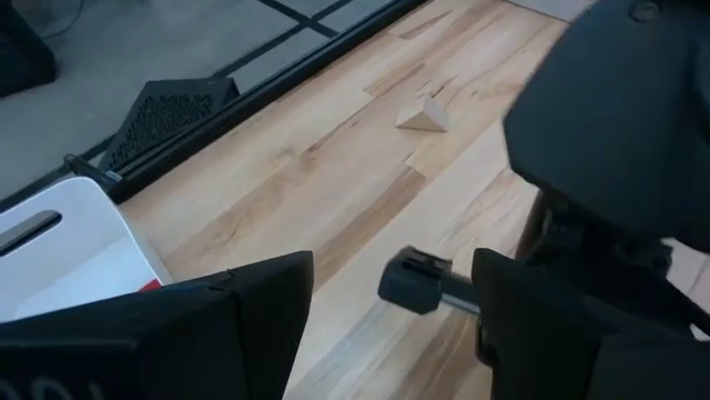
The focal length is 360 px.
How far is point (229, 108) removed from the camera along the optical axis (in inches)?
16.88

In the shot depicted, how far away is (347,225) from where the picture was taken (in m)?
0.341

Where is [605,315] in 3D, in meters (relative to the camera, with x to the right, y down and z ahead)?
(0.045, 0.020, 0.065)

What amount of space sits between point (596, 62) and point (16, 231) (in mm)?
396

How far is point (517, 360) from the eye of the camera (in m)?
0.081

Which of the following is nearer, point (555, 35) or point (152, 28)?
point (555, 35)

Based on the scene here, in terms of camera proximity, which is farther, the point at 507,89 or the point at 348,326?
the point at 507,89

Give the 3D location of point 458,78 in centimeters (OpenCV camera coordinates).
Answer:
(12.6, -15.8, 45.0)

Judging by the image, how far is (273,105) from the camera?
1.469 feet

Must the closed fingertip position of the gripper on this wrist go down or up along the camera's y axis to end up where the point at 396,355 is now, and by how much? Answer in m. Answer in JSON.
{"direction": "down", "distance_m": 0.096}

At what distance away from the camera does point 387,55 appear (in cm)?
48.9

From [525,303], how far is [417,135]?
340 mm

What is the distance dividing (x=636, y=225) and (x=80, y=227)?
0.390m

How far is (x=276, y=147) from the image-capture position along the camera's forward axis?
40.7 centimetres

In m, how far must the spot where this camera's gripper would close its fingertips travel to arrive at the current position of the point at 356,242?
0.222

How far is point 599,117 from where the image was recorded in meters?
0.099

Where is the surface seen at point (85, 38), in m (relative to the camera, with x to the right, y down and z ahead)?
(-1.702, -1.033, 2.218)

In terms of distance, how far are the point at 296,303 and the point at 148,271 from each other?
30.1 cm

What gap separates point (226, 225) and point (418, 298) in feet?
0.763

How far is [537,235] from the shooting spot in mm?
178

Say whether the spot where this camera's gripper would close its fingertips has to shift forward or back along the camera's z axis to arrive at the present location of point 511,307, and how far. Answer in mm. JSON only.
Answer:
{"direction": "back", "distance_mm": 27}

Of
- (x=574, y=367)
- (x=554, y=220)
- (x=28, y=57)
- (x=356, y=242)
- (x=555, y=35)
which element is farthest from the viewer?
(x=28, y=57)

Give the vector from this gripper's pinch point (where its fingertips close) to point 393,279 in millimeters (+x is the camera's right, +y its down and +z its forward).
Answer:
(8, 20, 80)

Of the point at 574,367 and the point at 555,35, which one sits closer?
the point at 574,367

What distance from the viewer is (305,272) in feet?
0.318

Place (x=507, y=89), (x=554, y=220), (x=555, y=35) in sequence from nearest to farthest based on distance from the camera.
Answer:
(x=554, y=220) < (x=507, y=89) < (x=555, y=35)

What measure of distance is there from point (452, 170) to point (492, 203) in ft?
0.175
